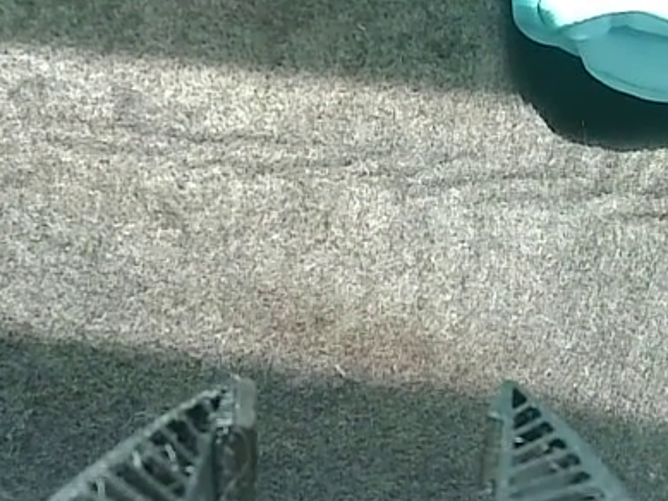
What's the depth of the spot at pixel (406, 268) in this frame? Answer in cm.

~23.0 cm

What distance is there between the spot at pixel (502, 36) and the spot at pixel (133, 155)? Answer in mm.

~121 mm

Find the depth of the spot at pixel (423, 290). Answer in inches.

~9.0 in

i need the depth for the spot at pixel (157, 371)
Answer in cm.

~21.6 cm

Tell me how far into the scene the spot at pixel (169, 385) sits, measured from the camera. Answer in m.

~0.215 m

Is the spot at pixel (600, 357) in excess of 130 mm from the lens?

yes

